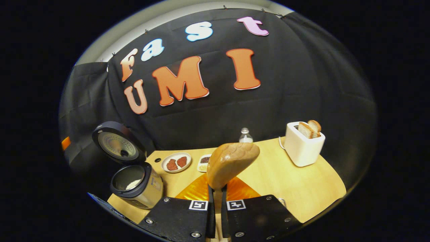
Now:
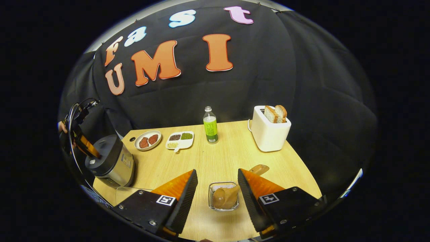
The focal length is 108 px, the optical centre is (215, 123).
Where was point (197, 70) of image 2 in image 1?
[224, 88]
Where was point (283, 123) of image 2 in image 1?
[318, 137]
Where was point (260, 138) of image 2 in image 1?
[297, 154]
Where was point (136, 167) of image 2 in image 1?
[166, 189]
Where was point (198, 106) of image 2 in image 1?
[228, 126]
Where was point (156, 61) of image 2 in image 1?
[181, 79]
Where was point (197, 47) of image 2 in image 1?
[222, 63]
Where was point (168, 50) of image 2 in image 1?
[192, 67]
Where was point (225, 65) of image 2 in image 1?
[253, 82]
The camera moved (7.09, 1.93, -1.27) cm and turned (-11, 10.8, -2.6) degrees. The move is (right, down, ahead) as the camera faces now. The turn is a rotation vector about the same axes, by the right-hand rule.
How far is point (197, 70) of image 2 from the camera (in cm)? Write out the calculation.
Same point in image 1: (224, 88)
Lens distortion: too large to triangulate
Estimated depth ≈ 56.5 cm
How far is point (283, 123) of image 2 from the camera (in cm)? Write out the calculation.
Same point in image 1: (318, 137)
Lens distortion: too large to triangulate
Estimated depth ≈ 35.3 cm
